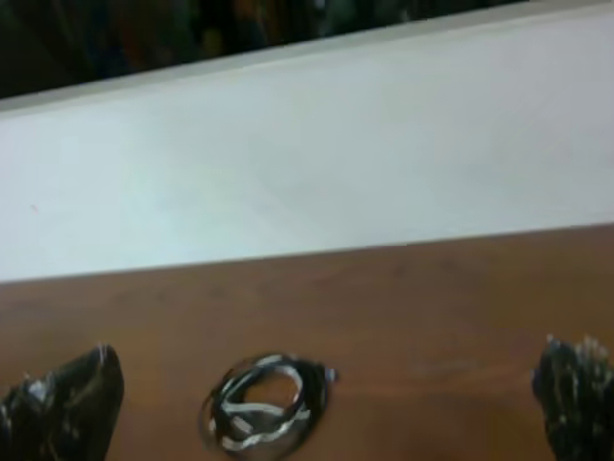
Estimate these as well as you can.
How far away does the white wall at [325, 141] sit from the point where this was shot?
Depth: 72.2 cm.
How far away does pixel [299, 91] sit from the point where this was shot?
Depth: 68.5 cm.
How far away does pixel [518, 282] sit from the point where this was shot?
Depth: 61.5 cm.
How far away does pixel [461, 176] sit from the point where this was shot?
Depth: 72.2 cm.
